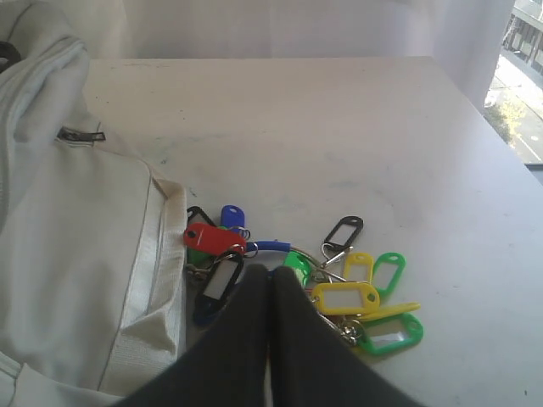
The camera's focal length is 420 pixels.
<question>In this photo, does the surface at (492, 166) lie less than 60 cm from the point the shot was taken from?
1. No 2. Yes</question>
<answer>2</answer>
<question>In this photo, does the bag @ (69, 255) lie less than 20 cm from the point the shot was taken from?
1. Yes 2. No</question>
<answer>2</answer>
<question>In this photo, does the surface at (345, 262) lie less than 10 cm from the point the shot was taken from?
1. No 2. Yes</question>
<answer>1</answer>
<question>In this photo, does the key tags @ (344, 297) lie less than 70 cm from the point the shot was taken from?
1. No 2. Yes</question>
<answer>2</answer>
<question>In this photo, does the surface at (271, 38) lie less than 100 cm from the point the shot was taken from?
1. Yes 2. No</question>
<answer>1</answer>
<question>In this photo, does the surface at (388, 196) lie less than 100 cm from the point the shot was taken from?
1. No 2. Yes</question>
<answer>2</answer>
